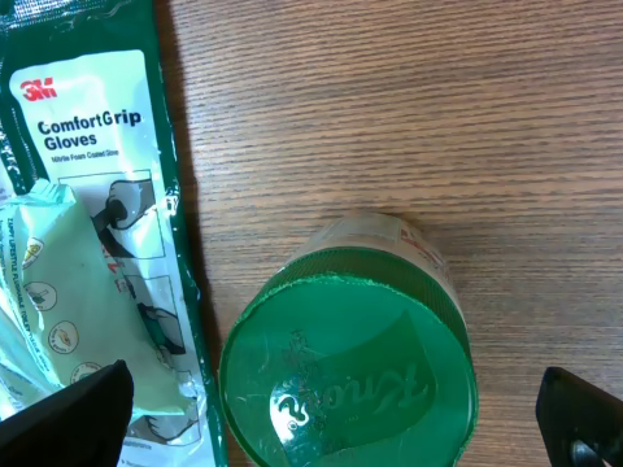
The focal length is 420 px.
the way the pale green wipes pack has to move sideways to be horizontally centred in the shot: right.
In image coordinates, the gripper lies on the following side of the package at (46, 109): right.
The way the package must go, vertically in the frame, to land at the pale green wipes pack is down.
